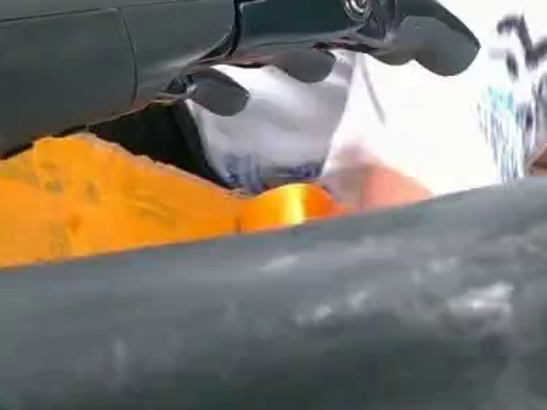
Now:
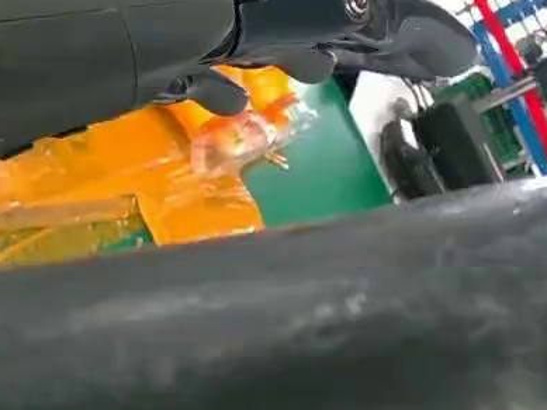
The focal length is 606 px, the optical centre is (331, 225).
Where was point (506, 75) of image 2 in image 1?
out of view
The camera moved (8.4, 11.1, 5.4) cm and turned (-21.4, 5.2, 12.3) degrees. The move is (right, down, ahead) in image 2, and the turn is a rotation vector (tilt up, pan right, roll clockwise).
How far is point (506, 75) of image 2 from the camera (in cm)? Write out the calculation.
Match in image 1: out of view, so can't triangulate
Depth by eye ≈ 237.3 cm
